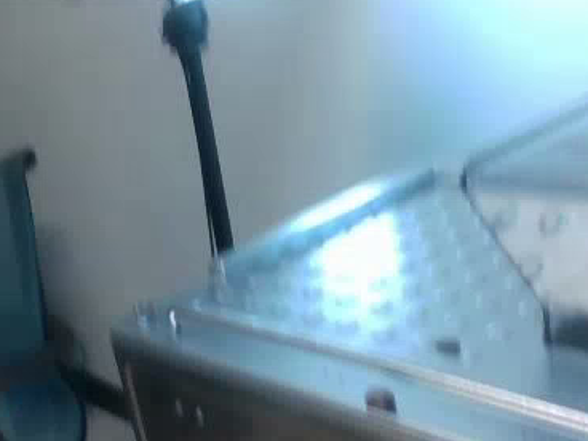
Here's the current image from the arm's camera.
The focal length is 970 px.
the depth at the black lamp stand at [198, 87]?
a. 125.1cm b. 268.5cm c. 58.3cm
a

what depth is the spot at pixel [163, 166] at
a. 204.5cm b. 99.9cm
a

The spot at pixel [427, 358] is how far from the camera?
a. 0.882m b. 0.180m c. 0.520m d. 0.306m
d

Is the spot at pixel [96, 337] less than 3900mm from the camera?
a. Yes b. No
a

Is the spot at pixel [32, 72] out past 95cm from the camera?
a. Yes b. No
a

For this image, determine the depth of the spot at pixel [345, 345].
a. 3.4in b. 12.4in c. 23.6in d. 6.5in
b

